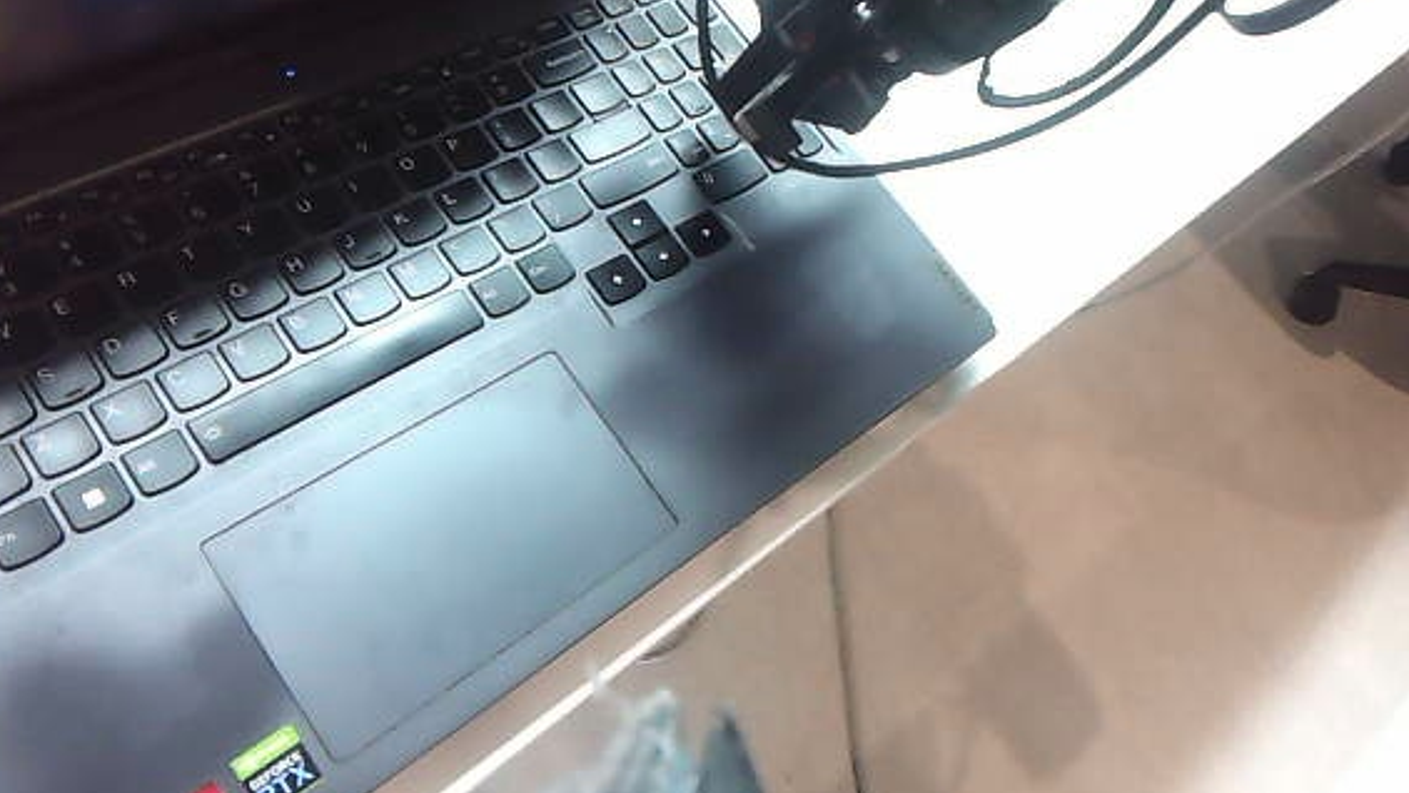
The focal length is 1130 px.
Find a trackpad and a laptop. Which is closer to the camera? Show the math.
Trackpad: pixel (385, 579), depth ≈ 34.2 cm
Laptop: pixel (407, 317), depth ≈ 38.1 cm
Comparison: 34.2 < 38.1
Answer: trackpad
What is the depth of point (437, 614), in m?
0.34
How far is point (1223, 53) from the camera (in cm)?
61.4
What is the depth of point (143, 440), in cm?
33.9
